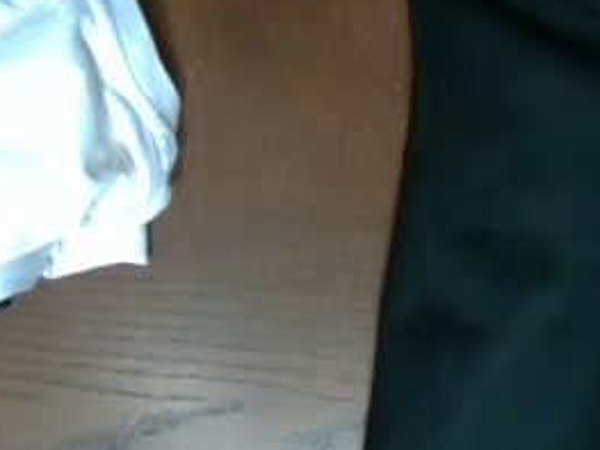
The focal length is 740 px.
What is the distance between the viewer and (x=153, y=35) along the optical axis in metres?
0.320

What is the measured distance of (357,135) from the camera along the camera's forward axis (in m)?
0.326

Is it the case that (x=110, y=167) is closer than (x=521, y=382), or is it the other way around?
(x=110, y=167)

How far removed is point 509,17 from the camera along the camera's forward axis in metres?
0.320

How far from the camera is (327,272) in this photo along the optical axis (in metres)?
0.330

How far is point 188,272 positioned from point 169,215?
0.026 metres

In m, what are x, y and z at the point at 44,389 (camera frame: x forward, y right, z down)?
(0.327, -0.111, 0.072)

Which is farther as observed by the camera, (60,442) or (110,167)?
(60,442)

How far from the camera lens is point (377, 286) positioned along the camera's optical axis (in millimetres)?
331

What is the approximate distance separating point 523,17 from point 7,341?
0.859 ft

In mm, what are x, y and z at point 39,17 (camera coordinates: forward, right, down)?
(272, -90, -71)

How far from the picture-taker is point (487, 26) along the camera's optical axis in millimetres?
319

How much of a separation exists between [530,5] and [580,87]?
42 mm

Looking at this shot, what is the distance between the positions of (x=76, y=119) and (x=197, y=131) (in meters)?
0.062

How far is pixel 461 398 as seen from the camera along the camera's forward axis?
331 mm

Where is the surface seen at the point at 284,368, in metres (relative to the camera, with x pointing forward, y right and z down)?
(0.331, -0.007, 0.065)

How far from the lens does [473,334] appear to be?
0.329m

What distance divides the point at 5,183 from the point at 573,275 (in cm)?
23.8

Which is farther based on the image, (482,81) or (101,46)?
(482,81)

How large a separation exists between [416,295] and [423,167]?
5.6cm

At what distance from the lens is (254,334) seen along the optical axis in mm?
330
